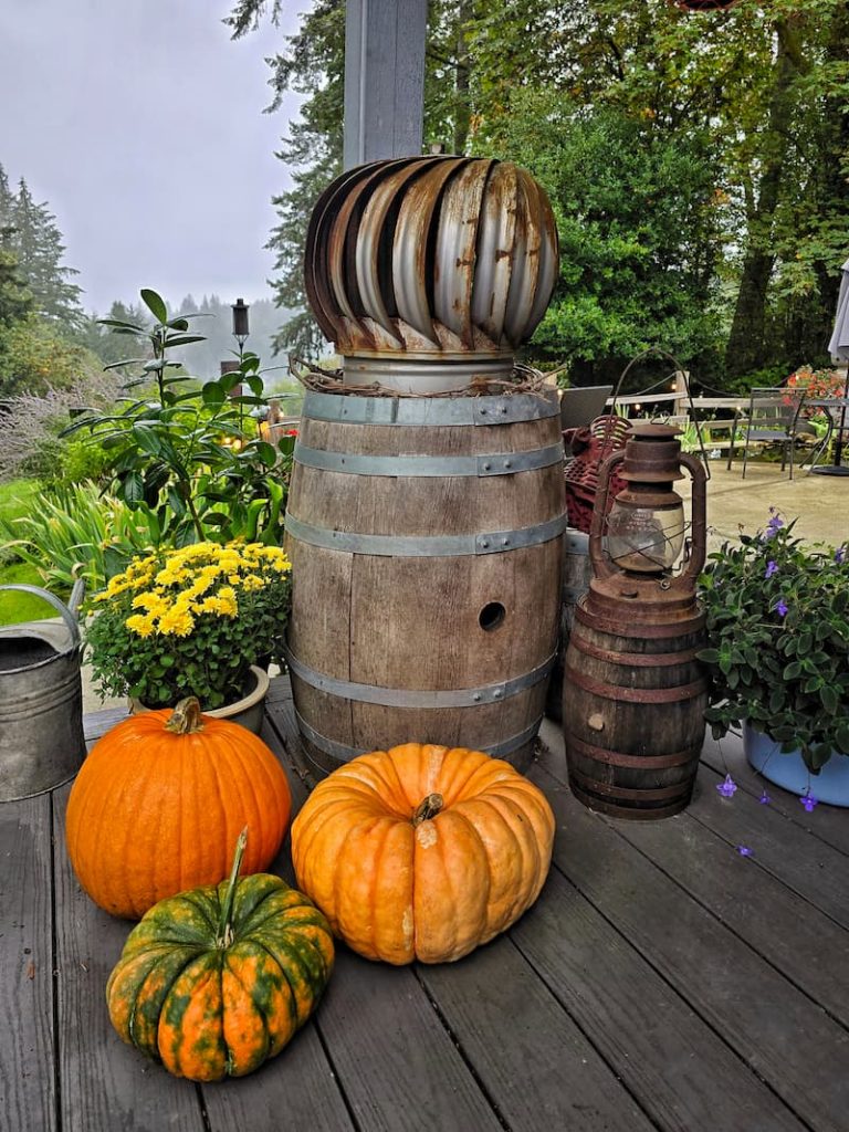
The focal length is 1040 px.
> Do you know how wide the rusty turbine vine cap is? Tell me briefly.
0.54 m wide.
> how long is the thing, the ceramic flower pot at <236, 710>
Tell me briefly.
It's 0.32 m long.
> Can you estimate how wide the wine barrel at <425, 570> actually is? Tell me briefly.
The wine barrel at <425, 570>: about 0.76 m.
